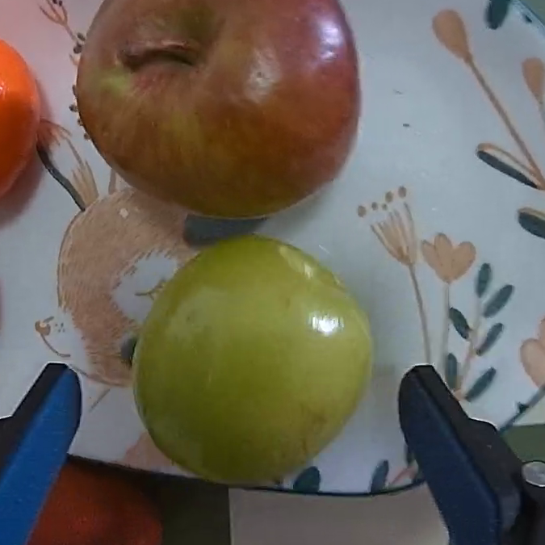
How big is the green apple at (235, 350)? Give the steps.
True size ≈ 4.9 cm
Edges: (169, 281), (326, 445)
Size in the image = √((326 − 169)² + (445 − 281)²) = 227 px
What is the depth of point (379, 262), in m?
0.135
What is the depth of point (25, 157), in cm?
14.5
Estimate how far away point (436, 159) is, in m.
0.129
